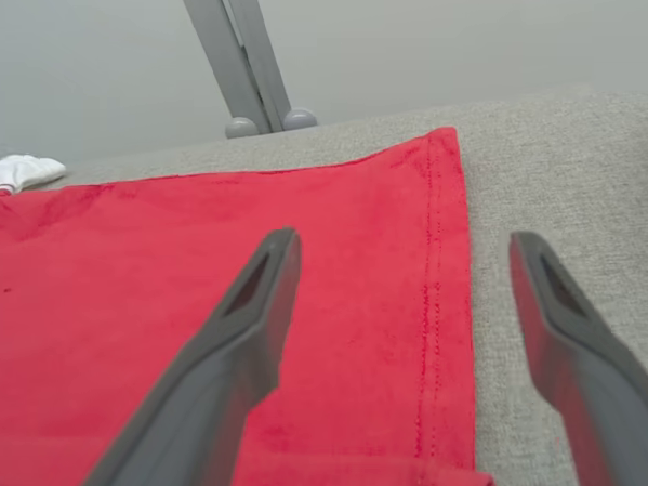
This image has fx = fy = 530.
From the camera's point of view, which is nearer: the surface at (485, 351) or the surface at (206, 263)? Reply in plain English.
Checking the surface at (485, 351) against the surface at (206, 263), the one with less depth is the surface at (485, 351).
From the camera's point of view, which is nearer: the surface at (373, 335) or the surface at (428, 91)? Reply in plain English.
Checking the surface at (373, 335) against the surface at (428, 91), the one with less depth is the surface at (373, 335).
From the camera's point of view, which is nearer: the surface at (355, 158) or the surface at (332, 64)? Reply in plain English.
Checking the surface at (355, 158) against the surface at (332, 64), the one with less depth is the surface at (355, 158).
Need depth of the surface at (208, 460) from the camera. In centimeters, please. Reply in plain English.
Seen from the camera, the surface at (208, 460) lies at a depth of 7 cm.
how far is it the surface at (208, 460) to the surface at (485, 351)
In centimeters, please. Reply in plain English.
The real-world distance between the surface at (208, 460) and the surface at (485, 351) is approximately 13 cm.
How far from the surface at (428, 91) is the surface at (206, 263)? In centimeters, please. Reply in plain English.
Taking depth into account, the surface at (206, 263) and the surface at (428, 91) are 45 cm apart.
